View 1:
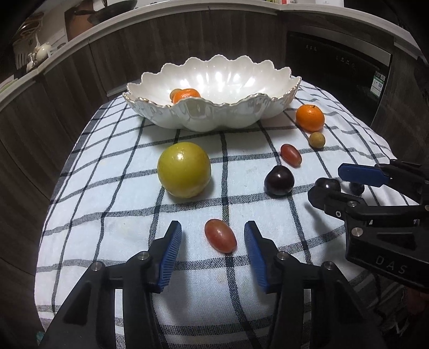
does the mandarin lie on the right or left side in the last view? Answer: right
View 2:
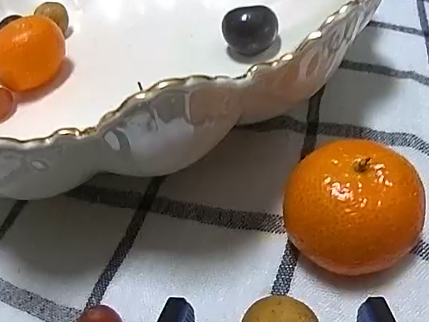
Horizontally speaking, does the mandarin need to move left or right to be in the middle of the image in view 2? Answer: left
